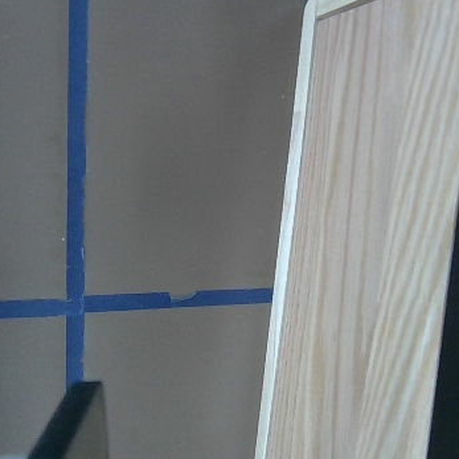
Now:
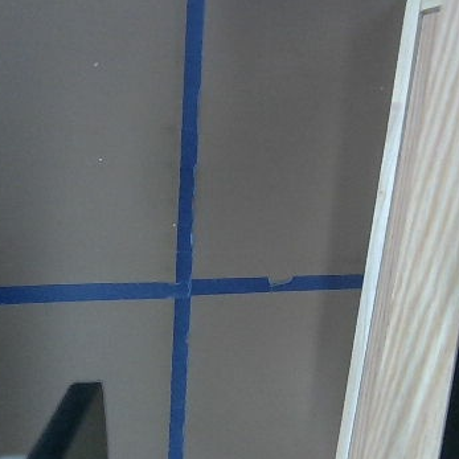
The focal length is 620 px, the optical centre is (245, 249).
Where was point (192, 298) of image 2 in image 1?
[85, 315]
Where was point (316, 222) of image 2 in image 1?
[219, 235]
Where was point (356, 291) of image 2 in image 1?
[261, 305]
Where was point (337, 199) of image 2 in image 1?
[240, 210]
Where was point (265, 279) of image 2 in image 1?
[165, 295]
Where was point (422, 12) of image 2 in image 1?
[317, 18]
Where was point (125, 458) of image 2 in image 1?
out of view
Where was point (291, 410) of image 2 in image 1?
[200, 432]
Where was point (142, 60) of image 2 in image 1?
[21, 67]
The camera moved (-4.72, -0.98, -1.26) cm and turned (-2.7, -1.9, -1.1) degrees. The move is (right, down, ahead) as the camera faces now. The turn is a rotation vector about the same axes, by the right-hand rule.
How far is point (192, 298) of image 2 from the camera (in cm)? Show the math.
Match in image 1: (85, 315)
Lens distortion: small
Without the rotation = (85, 315) rotated by (2.7, 1.9, 1.1) degrees = (106, 282)
Disparity in x = 106 - 192 = -86 px
Pixels from centre = 106 - 245 = -139 px
Depth = (focal length · move right - pixels from centre · move ahead) / disparity = (620 · (-4.72) - (-139) · (-1.26)) / (-86) = (-2926.4 - 175.14) / (-86) = -3101.54 / (-86) = 36.1 cm
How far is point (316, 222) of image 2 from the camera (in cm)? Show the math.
Match in image 1: (219, 235)
Lens distortion: small
Without the rotation = (219, 235) rotated by (2.7, 1.9, 1.1) degrees = (240, 205)
Disparity in x = 240 - 316 = -76 px
Pixels from centre = 240 - 245 = -5 px
Depth = (focal length · move right - pixels from centre · move ahead) / disparity = (620 · (-4.72) - (-5) · (-1.26)) / (-76) = (-2926.4 - 6.3) / (-76) = -2932.7 / (-76) = 38.6 cm
